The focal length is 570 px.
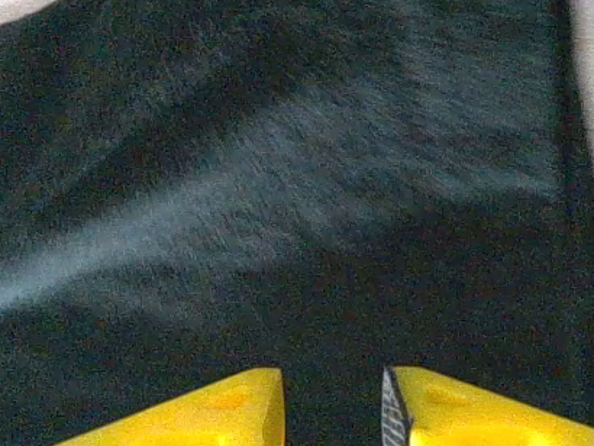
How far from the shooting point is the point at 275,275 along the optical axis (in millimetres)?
137

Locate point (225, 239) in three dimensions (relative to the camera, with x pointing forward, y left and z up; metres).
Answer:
(0.134, 0.016, -0.004)

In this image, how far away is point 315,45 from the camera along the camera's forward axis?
0.350 ft

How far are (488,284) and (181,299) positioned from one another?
0.07 meters

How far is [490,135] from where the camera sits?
0.11 m

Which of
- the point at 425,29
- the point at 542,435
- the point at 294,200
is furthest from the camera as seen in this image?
the point at 294,200

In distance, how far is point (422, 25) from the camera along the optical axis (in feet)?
0.34

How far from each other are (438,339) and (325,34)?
7.6 cm

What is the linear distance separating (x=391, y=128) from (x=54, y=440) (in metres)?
0.14

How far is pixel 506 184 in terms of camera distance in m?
0.12

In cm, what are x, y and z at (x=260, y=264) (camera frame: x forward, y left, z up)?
(13.6, 0.9, -1.0)

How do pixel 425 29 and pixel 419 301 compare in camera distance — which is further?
pixel 419 301

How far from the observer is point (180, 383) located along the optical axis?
160mm

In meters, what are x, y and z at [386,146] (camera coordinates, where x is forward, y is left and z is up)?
(0.117, -0.019, 0.016)

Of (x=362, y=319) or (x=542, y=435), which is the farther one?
(x=362, y=319)

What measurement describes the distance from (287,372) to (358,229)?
0.151 feet

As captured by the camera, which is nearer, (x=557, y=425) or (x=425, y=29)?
(x=557, y=425)

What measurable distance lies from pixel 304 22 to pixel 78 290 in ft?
0.30

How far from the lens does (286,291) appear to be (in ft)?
0.46

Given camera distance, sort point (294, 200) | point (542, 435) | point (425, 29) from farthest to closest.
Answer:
point (294, 200) → point (425, 29) → point (542, 435)

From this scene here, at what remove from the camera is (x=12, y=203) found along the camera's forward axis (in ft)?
0.47

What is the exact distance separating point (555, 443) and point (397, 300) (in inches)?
2.76

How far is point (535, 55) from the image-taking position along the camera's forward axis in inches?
4.03
